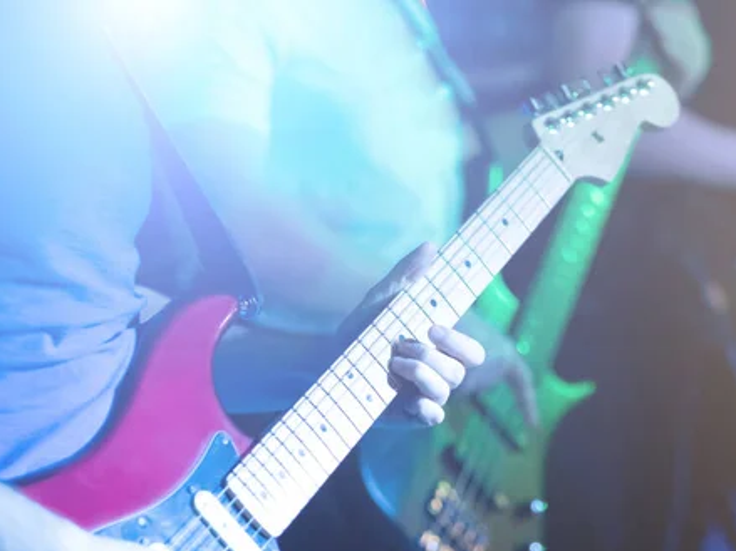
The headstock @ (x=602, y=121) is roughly 8.8 cm across.
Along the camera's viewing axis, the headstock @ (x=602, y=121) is 124.3 cm out.
